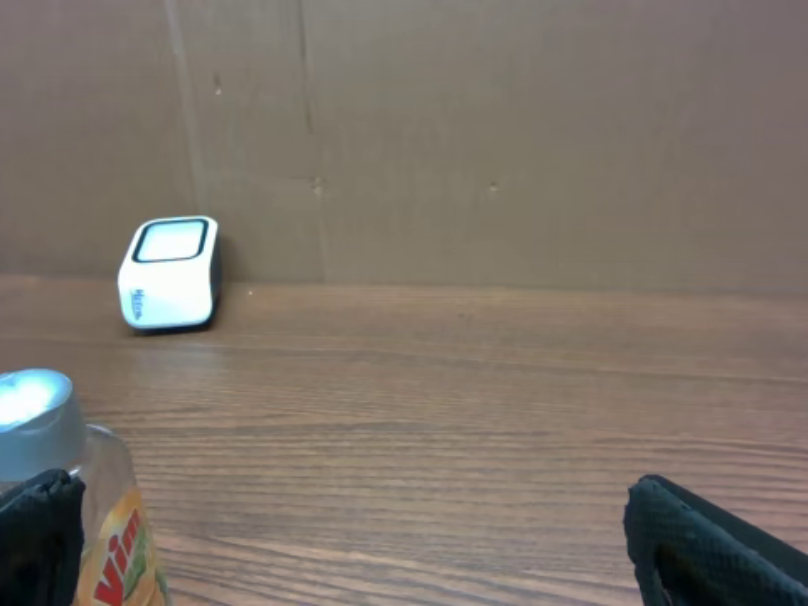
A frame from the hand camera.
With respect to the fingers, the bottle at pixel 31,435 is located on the left.
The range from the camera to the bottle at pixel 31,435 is 169 mm.
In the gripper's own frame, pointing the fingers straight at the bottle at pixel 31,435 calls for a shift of 105 mm to the left and 37 mm down.
